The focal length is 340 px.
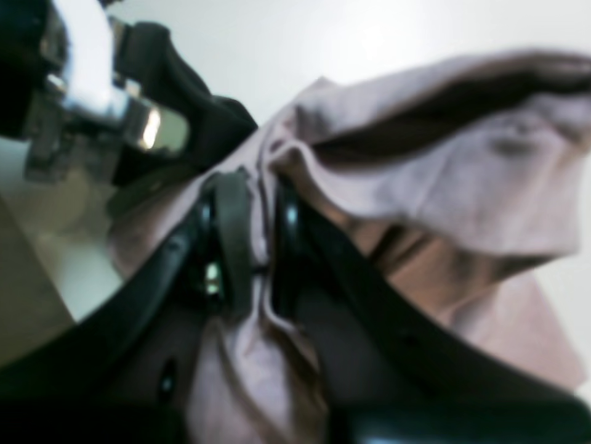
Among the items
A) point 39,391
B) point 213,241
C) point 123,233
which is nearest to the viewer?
point 39,391

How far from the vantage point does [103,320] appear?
0.057 metres

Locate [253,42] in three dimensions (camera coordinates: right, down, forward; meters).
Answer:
(-0.024, -0.102, 0.190)

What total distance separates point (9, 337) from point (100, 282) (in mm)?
1093

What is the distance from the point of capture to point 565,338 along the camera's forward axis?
0.184 meters

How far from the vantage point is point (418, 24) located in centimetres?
19.1

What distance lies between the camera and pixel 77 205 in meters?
0.195

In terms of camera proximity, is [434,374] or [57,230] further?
[57,230]

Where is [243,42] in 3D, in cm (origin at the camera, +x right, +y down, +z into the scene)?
(-3.0, -10.2, 19.0)

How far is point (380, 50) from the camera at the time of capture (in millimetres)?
192

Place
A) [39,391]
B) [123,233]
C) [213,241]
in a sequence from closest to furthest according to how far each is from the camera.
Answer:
[39,391], [213,241], [123,233]

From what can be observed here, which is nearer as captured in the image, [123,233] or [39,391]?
[39,391]

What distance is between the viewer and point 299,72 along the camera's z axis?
192mm

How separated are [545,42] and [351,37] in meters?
0.101

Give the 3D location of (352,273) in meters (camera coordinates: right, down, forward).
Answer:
(0.012, 0.011, 0.073)

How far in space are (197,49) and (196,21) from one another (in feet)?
0.052

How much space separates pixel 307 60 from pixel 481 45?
93 millimetres

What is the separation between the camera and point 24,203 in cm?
19.5

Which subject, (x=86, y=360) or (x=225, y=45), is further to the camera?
(x=225, y=45)

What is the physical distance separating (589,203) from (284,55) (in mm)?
184

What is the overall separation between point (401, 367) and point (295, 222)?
0.048 metres

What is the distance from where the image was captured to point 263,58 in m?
0.191

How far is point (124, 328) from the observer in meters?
0.056
